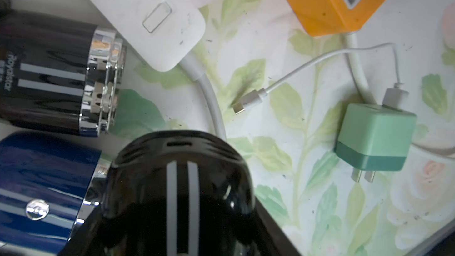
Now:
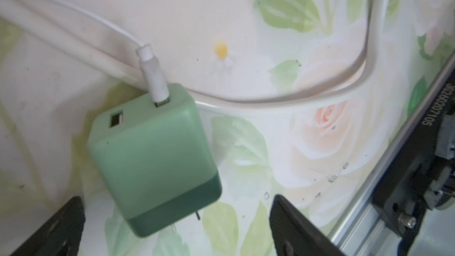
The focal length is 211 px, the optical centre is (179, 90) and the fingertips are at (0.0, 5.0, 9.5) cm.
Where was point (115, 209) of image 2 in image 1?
[323, 156]
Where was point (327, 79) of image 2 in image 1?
[437, 148]
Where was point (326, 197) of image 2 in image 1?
[409, 228]
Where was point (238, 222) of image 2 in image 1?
[362, 208]
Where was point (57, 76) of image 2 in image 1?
[339, 77]
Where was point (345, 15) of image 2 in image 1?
out of view
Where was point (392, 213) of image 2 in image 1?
out of view
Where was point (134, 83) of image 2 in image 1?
[365, 96]
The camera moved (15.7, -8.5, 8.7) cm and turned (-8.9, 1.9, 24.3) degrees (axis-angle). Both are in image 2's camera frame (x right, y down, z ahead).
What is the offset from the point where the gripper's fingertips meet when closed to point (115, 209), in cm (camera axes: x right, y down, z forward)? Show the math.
Same point in image 1: (323, 156)
Lens distortion: small
Without the rotation = (323, 156) rotated by (8.9, -1.9, -24.3) degrees = (318, 61)
Shift in x = 318 - 115 = 203 px
Pixels from centre = 318 - 179 = 139 px
Depth = (focal length * move right - pixels from centre * move ahead) / shift = (211 * 15.7 - 139 * 8.7) / 203 = (3312.7 - 1209.3) / 203 = 2103.4 / 203 = 10.4 cm
Right of the camera ~ -3.1 cm
Down from the camera ~ 5.6 cm
From the fingertips = (right, down, depth) - fingertips = (-3.1, 5.6, 10.4) - (0.0, 5.0, 9.5) = (-3.1, 0.6, 0.9) cm
Between the fingers? maybe
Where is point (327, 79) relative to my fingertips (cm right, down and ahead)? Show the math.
Same point in image 1: (437, 148)
Lens distortion: small
Without the rotation = (437, 148) rotated by (8.9, -1.9, -24.3) degrees = (417, 8)
Shift in x = 417 - 327 = 90 px
Pixels from centre = 417 - 179 = 238 px
Depth = (focal length * move right - pixels from centre * move ahead) / shift = (211 * 15.7 - 238 * 8.7) / 90 = (3312.7 - 2070.6) / 90 = 1242.1 / 90 = 13.8 cm
Right of the camera = (x - centre x) * depth / focal length = (327 - 179) * 13.8 / 211 = 9.7 cm
Down from the camera = (y - centre y) * depth / focal length = (79 - 90) * 13.8 / 211 = -0.7 cm
From the fingertips = (right, down, depth) - fingertips = (9.7, -0.7, 13.8) - (0.0, 5.0, 9.5) = (9.7, -5.7, 4.3) cm
Between the fingers? no
